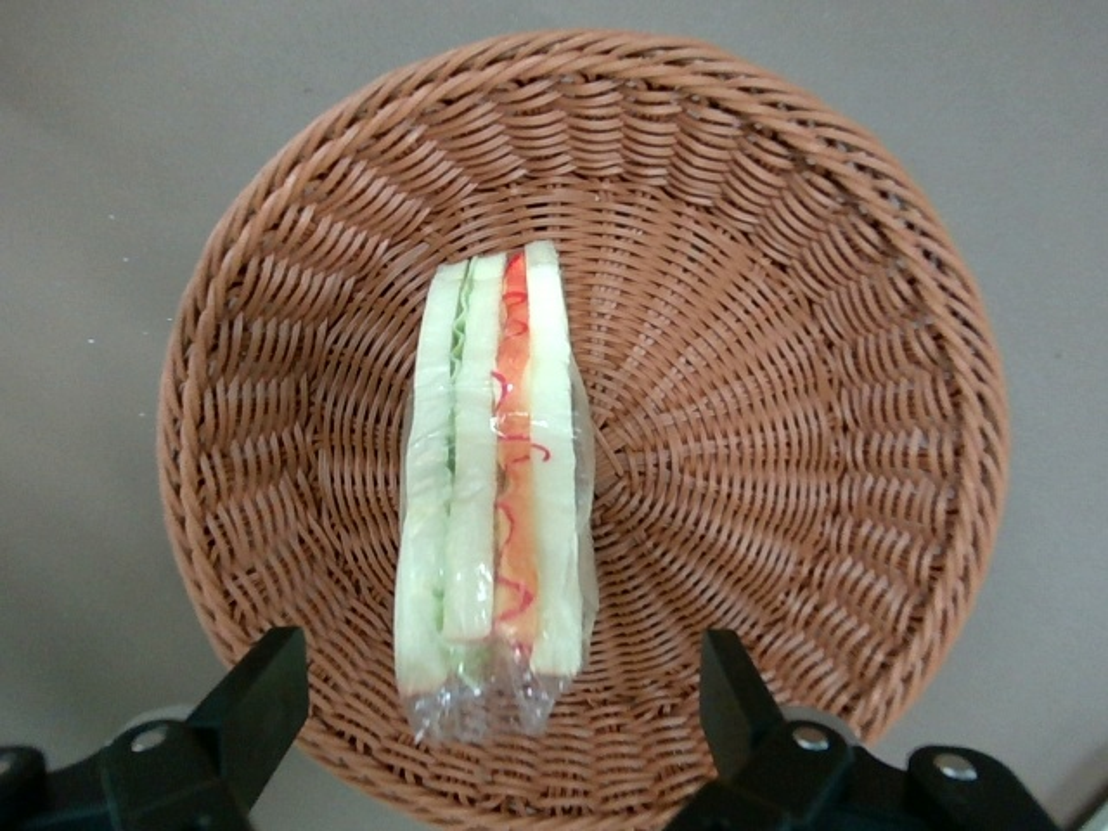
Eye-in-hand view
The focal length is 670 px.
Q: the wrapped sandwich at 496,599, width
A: 53mm
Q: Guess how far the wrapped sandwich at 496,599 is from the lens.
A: 169mm
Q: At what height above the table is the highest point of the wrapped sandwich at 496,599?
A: 133mm
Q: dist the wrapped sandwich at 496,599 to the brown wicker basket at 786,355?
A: 156mm
